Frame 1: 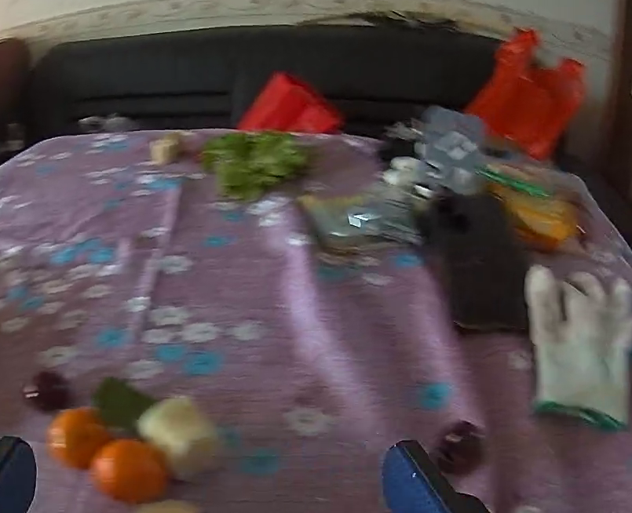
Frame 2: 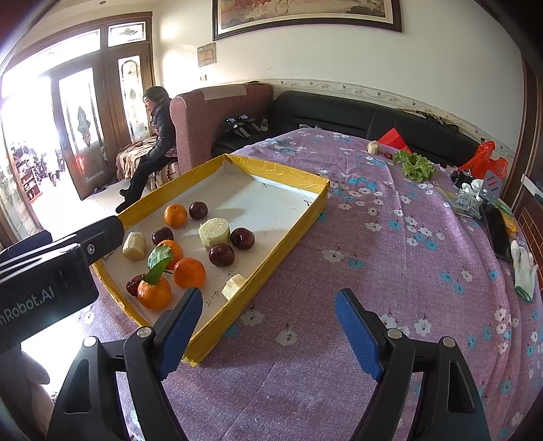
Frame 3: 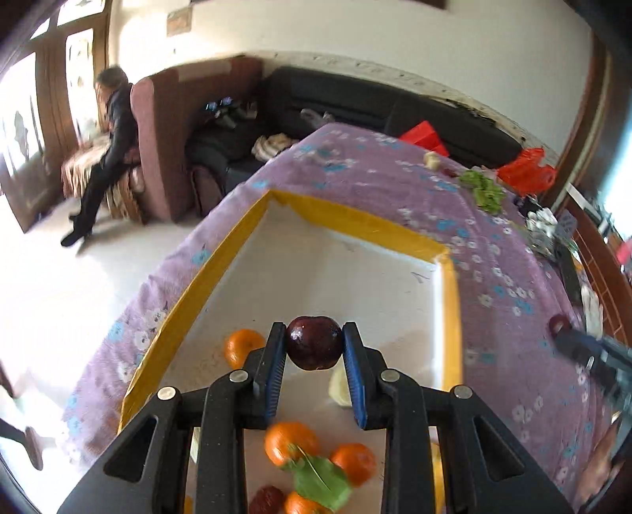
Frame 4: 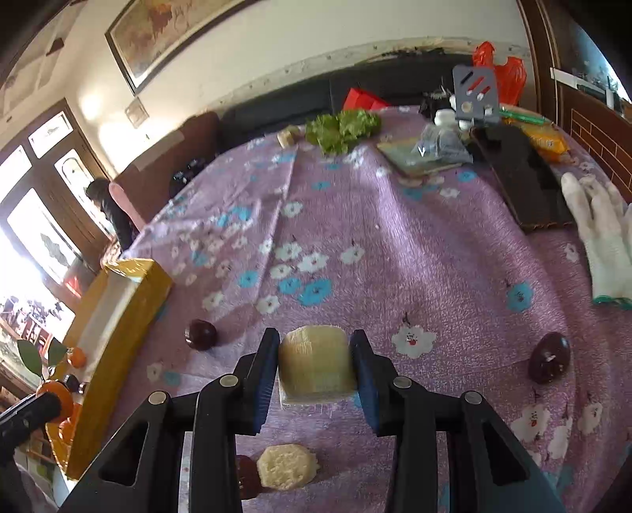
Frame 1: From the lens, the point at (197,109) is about 149 cm away.
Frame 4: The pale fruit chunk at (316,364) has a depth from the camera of 10 cm.
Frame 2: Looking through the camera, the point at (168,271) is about 22 cm away.
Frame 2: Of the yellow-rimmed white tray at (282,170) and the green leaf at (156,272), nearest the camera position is the green leaf.
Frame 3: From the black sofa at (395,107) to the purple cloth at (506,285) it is 129 cm.
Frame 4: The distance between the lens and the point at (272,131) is 130 cm.
